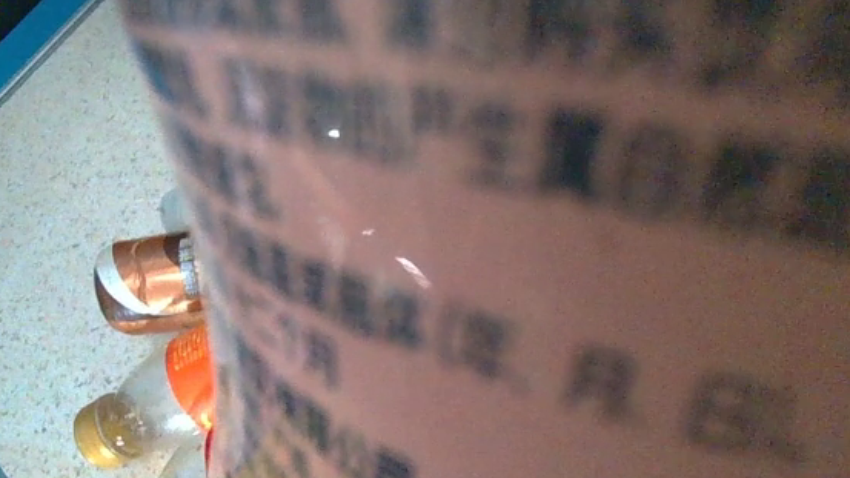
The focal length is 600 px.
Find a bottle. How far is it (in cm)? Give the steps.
Pixel: (146, 278)
Endpoints: (140, 238), (154, 332)
Size in the image = √((154 - 140)² + (332 - 238)²) = 95 px
Real size ≈ 5.5 cm
Depth = focal length × real size / size in the image = 600 × 5.5 / 95 = 34.7 cm
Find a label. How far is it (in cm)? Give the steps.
Pixel: (186, 354)
Endpoints: (187, 330), (193, 419)
Size in the image = √((193 - 187)² + (419 - 330)²) = 89 px
Real size ≈ 4.6 cm
Depth = focal length × real size / size in the image = 600 × 4.6 / 89 = 31.0 cm
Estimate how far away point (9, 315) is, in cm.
44.0
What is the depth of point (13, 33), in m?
0.620
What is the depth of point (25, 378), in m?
0.411
